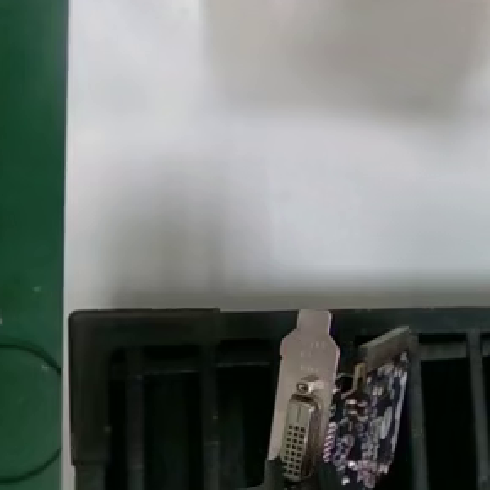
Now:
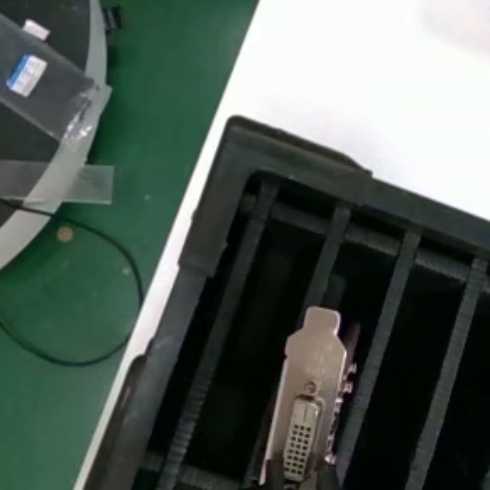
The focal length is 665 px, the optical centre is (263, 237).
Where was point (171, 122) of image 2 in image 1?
[34, 207]
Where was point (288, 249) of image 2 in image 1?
[174, 382]
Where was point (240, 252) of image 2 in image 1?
[128, 420]
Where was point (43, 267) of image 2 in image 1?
out of view
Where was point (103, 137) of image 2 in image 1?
out of view
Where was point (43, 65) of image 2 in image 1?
out of view
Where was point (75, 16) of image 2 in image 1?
out of view
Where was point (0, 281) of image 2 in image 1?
out of view
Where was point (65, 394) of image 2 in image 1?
out of view
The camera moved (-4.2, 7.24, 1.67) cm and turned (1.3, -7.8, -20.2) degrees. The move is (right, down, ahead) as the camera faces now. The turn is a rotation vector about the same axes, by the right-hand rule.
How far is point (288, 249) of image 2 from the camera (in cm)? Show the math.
Same point in image 1: (174, 382)
Lens distortion: small
Corrected for the turn = (174, 382) rotated by (-1.3, 7.8, 20.2) degrees = (216, 372)
Parallax in y = 372 − 249 = 123 px
Pixels from centre = 372 − 237 = 135 px
Depth = (focal length × move down − pixels from centre × move ahead) / parallax = (665 × 7.24 − 135 × 1.67) / 123 = (4814.6 − 225.45) / 123 = 4589.15 / 123 = 37.3 cm
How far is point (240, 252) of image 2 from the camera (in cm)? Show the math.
Same point in image 1: (128, 420)
Lens distortion: small
Corrected for the turn = (128, 420) rotated by (-1.3, 7.8, 20.2) degrees = (162, 390)
Parallax in y = 390 − 252 = 138 px
Pixels from centre = 390 − 237 = 153 px
Depth = (focal length × move down − pixels from centre × move ahead) / parallax = (665 × 7.24 − 153 × 1.67) / 138 = (4814.6 − 255.51) / 138 = 4559.09 / 138 = 33.0 cm
